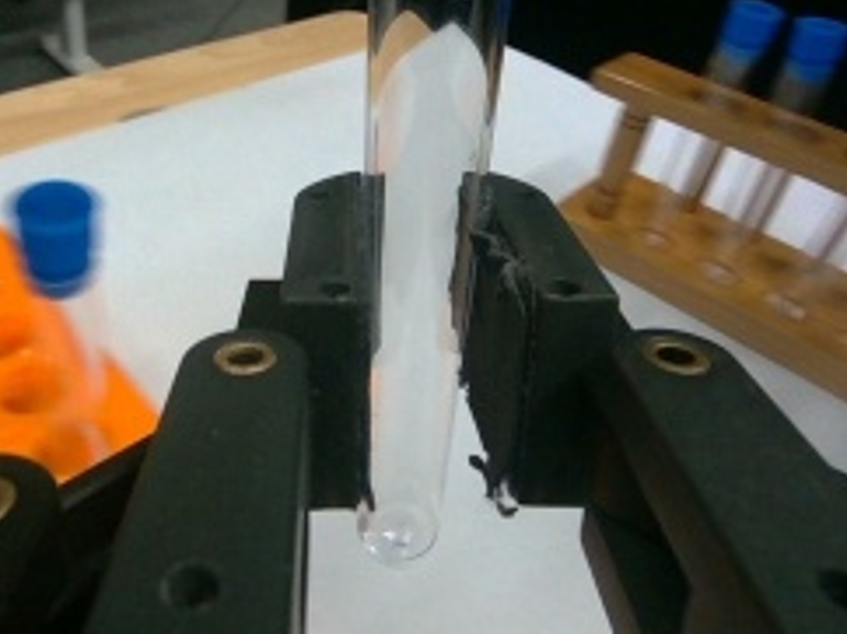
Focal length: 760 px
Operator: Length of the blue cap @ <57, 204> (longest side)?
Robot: about 0.023 m
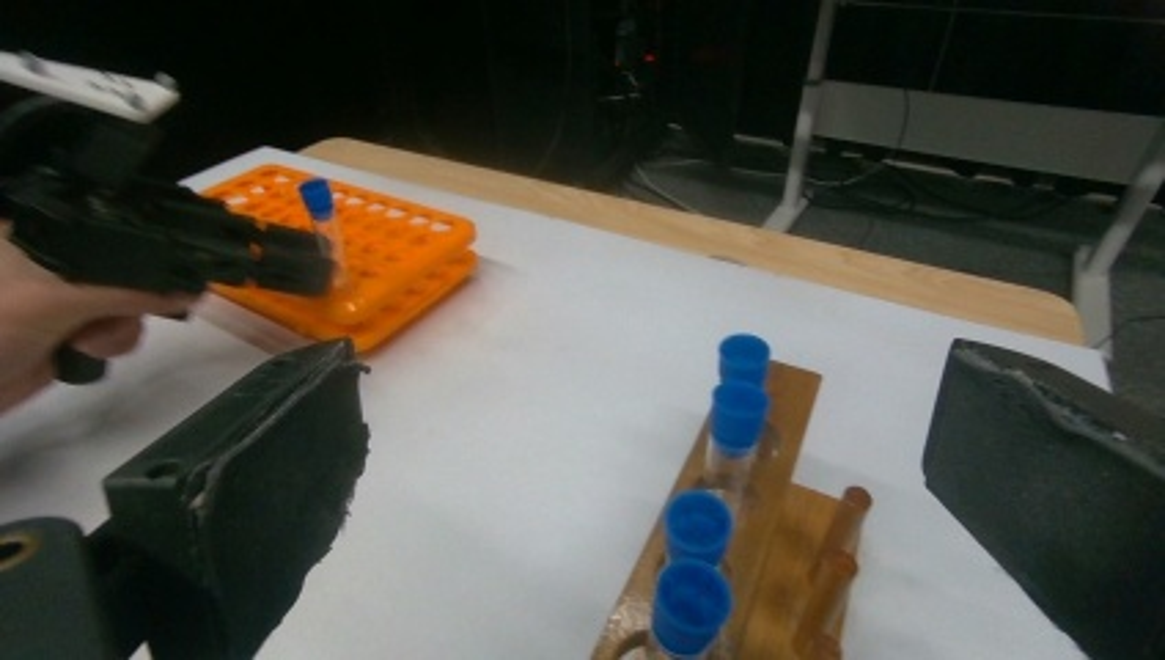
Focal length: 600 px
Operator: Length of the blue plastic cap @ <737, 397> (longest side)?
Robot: about 0.021 m
